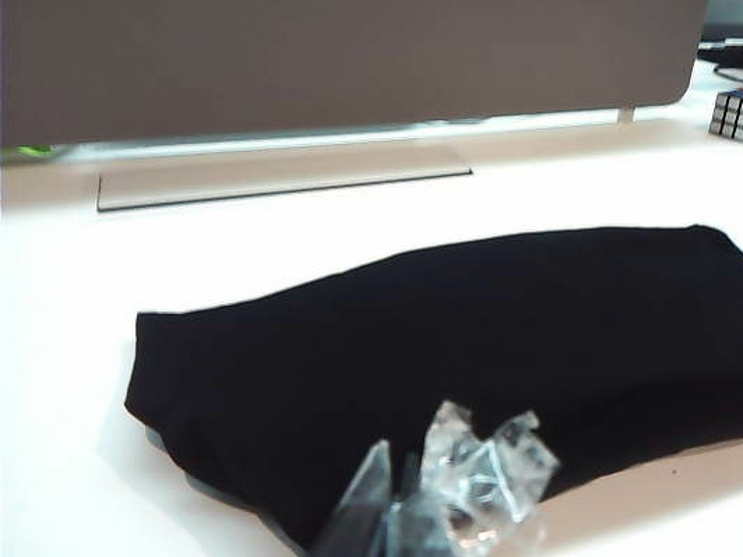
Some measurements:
Compared with the jaws, the black fabric located at 650,344 is off to the right.
The black fabric located at 650,344 lies ahead of the gripper tips, along the gripper axis, by 25.6 centimeters.
